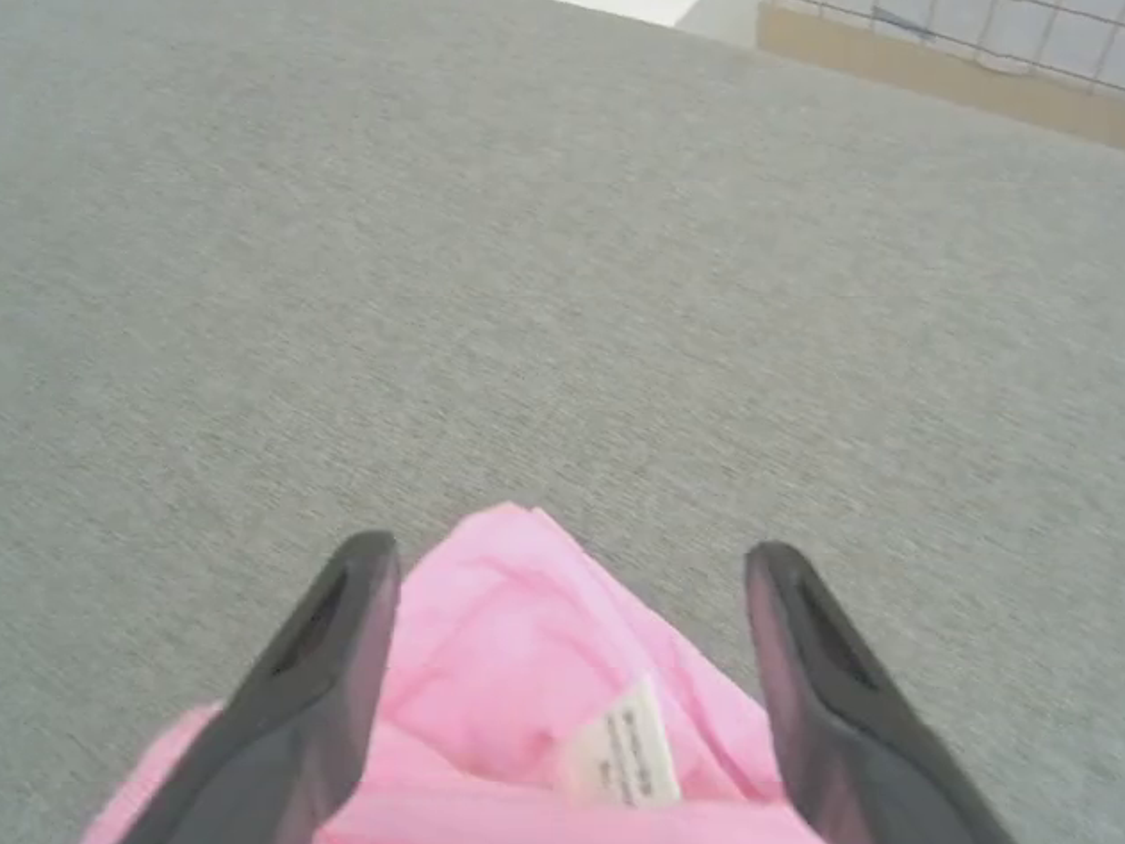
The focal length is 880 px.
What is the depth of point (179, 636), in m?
0.236
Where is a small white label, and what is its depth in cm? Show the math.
Position in the image: (617, 748)
Edges: (559, 761), (665, 737)
Apparent size = √((665 − 559)² + (761 − 737)²) = 109 px
Physical size ≈ 2.5 cm
Depth = focal length × physical size / apparent size = 880 × 2.5 / 109 = 20.2 cm
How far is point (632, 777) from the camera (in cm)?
19.4
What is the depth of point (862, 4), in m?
0.702
